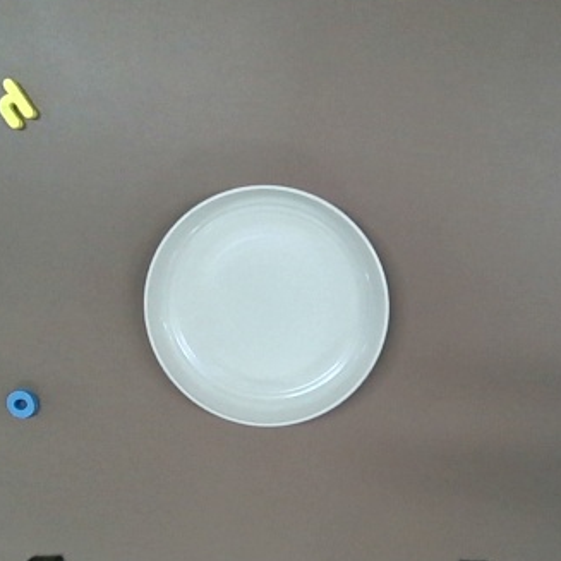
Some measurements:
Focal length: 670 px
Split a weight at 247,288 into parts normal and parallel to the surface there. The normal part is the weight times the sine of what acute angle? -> 89 deg
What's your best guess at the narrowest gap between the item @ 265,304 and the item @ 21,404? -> 12.0 cm
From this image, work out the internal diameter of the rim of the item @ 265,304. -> 18.6 cm
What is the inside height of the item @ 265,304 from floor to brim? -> 1.7 cm
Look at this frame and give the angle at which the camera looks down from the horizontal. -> 81 deg
